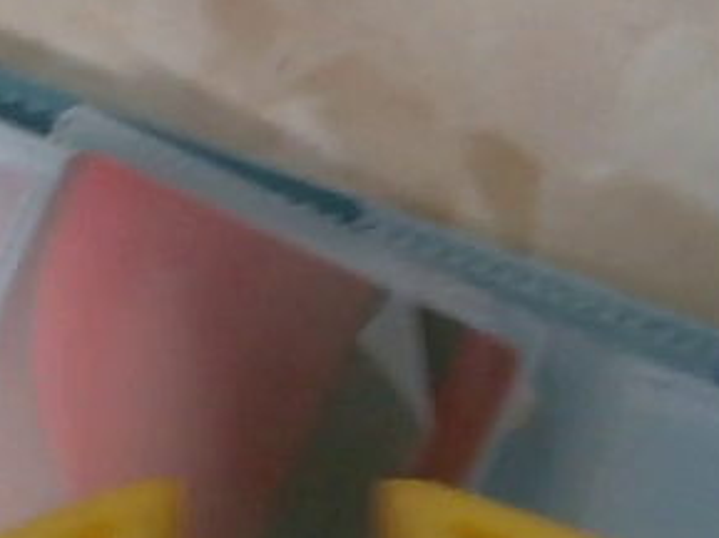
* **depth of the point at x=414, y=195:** 11.6 centimeters
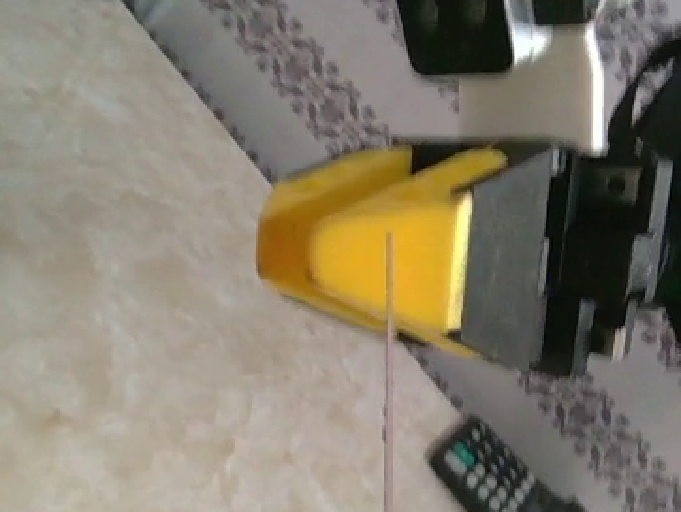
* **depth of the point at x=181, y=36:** 85.3 centimeters
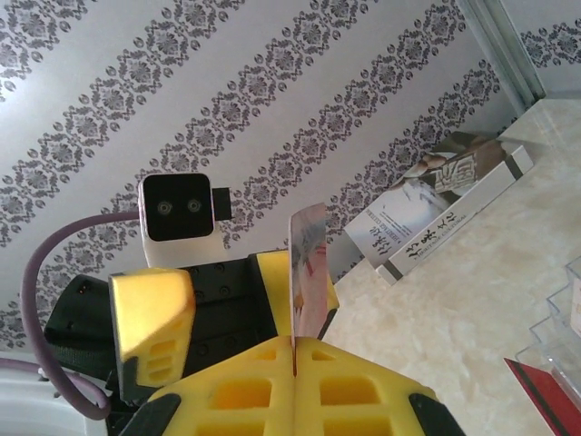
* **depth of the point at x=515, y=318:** 37.7 centimeters
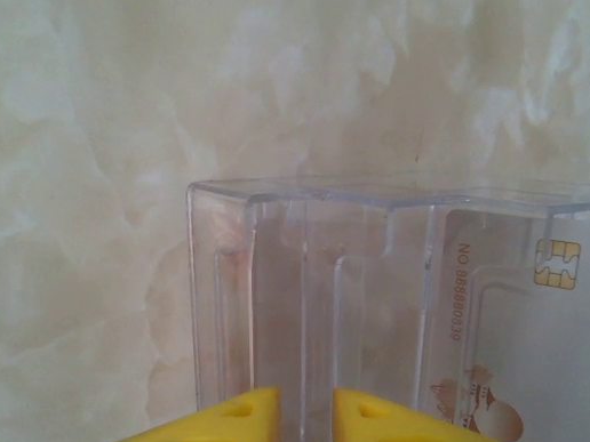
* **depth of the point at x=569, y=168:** 21.9 centimeters
